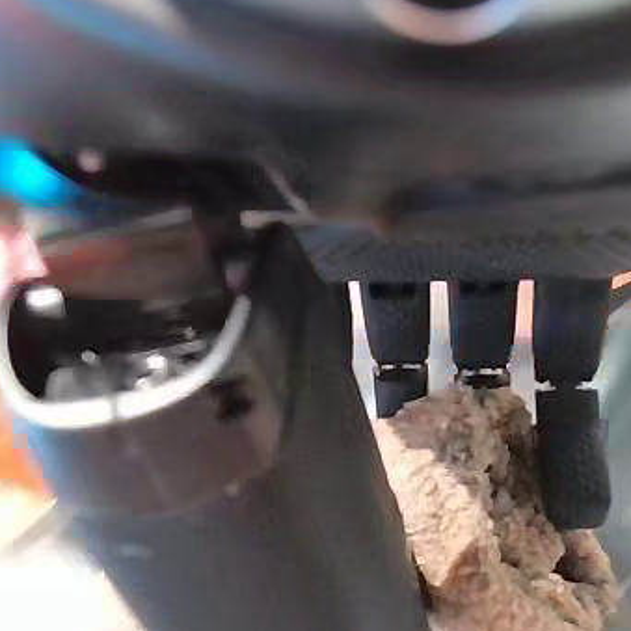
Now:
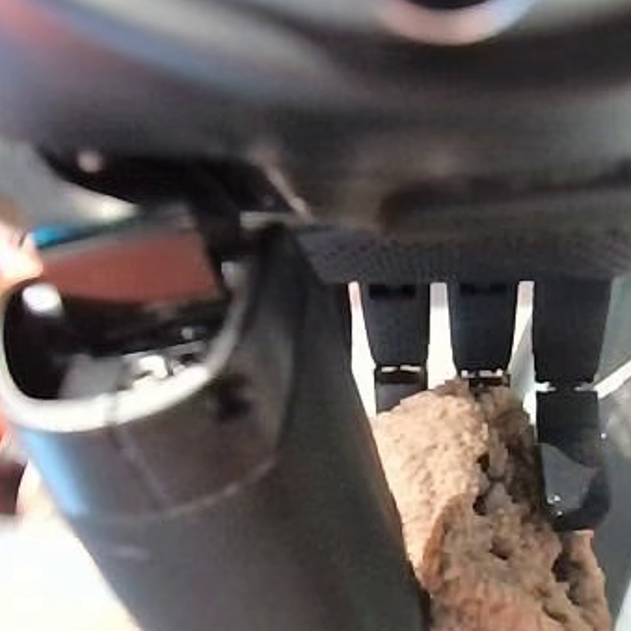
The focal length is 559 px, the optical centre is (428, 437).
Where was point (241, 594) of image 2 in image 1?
on the gripper
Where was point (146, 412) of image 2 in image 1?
on the gripper
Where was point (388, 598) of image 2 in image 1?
on the gripper
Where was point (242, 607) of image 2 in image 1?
on the gripper
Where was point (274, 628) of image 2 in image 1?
on the gripper
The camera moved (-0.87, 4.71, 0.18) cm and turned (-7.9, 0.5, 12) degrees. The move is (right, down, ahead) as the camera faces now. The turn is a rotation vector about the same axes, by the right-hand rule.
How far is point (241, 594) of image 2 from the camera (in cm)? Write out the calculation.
Match in image 1: it moves with the camera, so can't triangulate
Depth ≈ 6.2 cm
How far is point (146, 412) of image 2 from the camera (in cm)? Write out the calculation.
Match in image 1: it moves with the camera, so can't triangulate
Depth ≈ 4.8 cm
